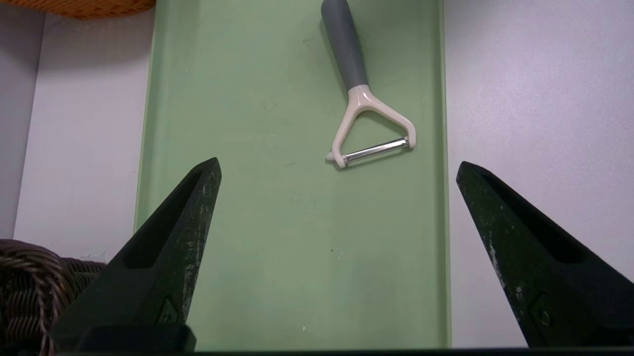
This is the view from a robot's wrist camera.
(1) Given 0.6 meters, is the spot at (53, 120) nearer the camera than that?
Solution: Yes.
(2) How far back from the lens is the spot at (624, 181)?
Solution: Approximately 0.213 meters.
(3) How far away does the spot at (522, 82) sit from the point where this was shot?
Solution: Approximately 0.236 meters.
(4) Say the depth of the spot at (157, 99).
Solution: Approximately 0.311 meters.
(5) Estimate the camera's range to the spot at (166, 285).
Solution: Approximately 0.074 meters.
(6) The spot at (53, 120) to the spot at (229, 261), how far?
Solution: Approximately 0.264 meters.
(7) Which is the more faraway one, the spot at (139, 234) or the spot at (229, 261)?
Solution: The spot at (229, 261).
